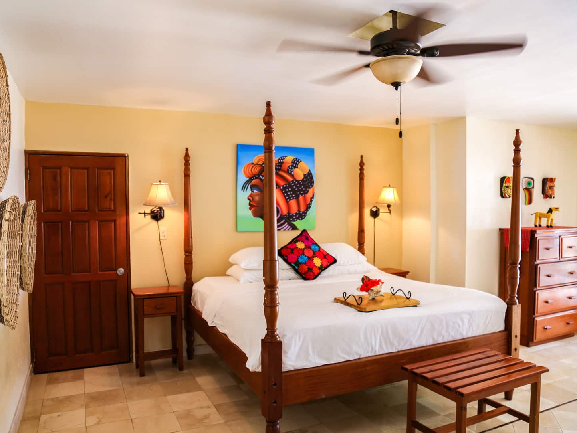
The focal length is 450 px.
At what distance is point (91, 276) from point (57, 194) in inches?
30.9

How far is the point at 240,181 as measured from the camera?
462 centimetres

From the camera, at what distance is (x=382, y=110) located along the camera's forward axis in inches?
174

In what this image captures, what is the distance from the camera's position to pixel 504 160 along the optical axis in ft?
16.5

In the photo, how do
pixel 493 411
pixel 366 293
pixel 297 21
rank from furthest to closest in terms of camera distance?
pixel 366 293 > pixel 493 411 > pixel 297 21

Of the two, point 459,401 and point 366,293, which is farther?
point 366,293

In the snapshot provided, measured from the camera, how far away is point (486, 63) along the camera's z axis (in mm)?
2988

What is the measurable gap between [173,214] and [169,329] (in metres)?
1.12

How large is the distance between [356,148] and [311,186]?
763 millimetres

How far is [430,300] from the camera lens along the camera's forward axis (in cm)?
338

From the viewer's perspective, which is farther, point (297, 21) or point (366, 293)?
point (366, 293)

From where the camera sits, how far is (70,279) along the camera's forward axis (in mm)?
4021

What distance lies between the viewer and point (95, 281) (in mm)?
4101

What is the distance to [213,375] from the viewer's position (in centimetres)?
390

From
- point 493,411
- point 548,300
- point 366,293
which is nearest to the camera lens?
point 493,411

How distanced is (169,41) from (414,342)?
2.42 m

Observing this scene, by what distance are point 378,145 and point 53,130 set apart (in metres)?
3.45

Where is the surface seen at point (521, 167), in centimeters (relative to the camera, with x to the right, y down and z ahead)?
(268, -56, 519)

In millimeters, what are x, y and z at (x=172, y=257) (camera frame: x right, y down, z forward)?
(-1122, 402, 4371)

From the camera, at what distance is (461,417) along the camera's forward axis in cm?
238

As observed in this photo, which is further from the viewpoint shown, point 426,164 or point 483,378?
point 426,164

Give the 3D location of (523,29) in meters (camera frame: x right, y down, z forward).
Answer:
(1.25, -1.00, 2.42)

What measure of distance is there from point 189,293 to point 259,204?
3.75ft
